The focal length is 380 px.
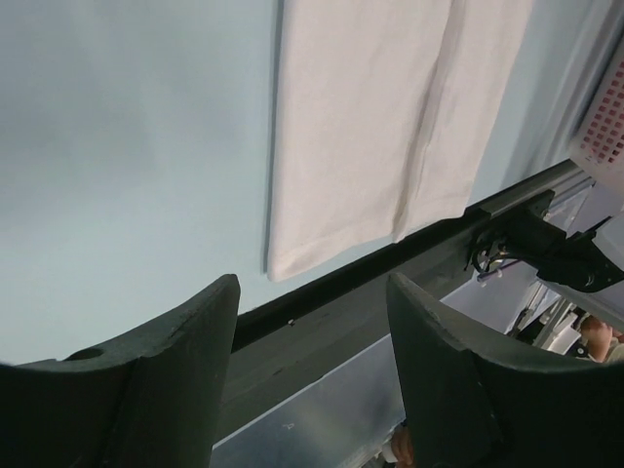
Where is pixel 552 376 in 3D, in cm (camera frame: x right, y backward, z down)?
(3.0, -4.7, 1.8)

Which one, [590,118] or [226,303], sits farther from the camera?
[590,118]

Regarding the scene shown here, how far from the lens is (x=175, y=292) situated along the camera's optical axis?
24.4 centimetres

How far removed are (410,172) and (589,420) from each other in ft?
0.994

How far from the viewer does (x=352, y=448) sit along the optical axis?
2.213ft

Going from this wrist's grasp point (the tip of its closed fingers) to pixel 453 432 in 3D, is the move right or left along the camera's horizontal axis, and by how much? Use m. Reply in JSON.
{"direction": "right", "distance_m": 0.032}

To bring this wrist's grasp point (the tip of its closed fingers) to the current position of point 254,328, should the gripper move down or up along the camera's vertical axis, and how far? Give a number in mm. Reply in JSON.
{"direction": "down", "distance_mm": 60}

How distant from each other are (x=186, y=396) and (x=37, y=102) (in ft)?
0.438

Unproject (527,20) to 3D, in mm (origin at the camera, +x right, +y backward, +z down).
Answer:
(180, -319, -183)

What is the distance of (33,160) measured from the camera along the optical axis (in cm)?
15.8

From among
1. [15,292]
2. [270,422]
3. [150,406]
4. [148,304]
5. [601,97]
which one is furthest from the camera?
[601,97]

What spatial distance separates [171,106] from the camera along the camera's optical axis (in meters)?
0.181

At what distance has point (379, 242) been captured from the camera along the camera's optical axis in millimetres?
367

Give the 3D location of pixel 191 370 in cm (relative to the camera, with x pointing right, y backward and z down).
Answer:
(-3.1, -9.5, 3.3)

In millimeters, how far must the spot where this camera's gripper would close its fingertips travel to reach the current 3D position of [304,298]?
199

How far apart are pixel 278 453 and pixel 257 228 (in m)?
0.361

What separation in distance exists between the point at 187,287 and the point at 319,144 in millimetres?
127

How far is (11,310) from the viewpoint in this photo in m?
0.186

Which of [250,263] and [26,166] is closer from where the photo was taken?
[26,166]

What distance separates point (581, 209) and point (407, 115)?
0.659 meters

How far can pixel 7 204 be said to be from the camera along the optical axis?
0.527 ft

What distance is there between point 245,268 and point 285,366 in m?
0.149

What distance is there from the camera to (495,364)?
64 millimetres

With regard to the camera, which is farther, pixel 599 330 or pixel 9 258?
pixel 599 330

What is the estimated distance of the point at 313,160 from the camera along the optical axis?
25.5 cm

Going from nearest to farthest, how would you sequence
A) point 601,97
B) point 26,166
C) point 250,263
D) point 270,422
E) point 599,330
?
point 26,166
point 250,263
point 270,422
point 601,97
point 599,330

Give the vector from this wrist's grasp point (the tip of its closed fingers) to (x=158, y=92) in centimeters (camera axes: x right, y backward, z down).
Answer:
(-7.0, -2.4, -8.4)
